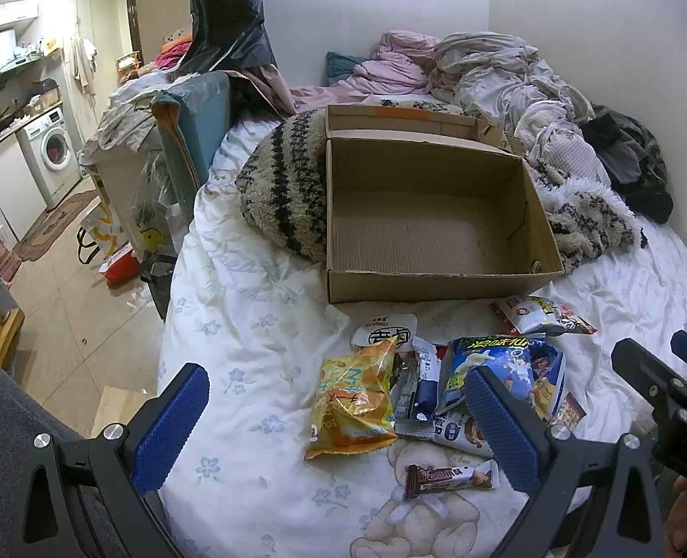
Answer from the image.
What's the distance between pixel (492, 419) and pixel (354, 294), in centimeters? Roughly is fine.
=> 25 cm
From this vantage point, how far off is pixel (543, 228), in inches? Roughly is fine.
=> 13 in
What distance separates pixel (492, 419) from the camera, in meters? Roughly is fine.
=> 0.08 m
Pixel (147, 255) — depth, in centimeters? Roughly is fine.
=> 73 cm
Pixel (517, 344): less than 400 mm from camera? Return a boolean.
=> True
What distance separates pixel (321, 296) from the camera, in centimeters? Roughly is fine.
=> 36 cm
